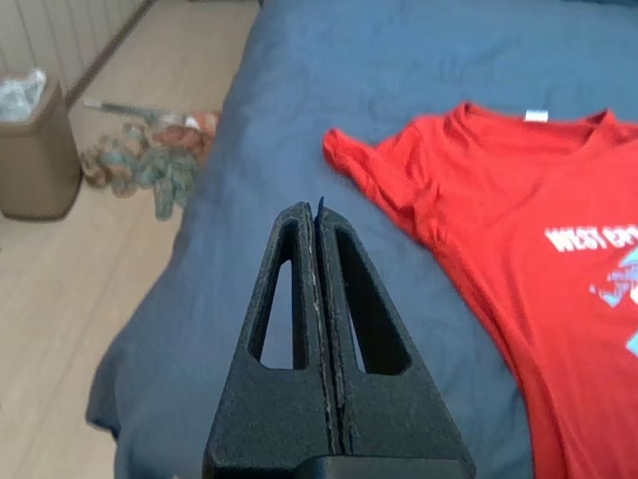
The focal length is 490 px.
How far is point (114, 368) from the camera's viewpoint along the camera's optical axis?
429 mm

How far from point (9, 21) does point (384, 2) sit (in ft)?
2.88

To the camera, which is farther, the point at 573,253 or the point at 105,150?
the point at 105,150

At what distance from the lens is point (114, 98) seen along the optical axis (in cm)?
147.3

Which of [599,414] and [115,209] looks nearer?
[599,414]

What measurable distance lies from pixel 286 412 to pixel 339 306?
26 millimetres

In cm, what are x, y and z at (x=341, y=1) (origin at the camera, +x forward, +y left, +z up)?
(82.4, -3.6, 39.9)

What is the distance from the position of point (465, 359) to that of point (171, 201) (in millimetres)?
977

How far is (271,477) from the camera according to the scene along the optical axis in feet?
0.22

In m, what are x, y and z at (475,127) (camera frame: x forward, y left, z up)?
(0.613, -0.187, 0.136)

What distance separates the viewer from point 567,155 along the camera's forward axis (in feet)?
2.00

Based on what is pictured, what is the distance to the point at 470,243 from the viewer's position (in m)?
0.48

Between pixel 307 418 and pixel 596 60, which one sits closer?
pixel 307 418

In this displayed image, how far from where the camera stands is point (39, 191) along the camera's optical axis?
41.97 inches

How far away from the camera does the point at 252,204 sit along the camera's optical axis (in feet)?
1.57

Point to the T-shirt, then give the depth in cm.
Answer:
(577,245), 50.6 cm

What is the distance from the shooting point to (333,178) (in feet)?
1.70

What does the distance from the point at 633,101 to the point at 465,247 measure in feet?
1.49
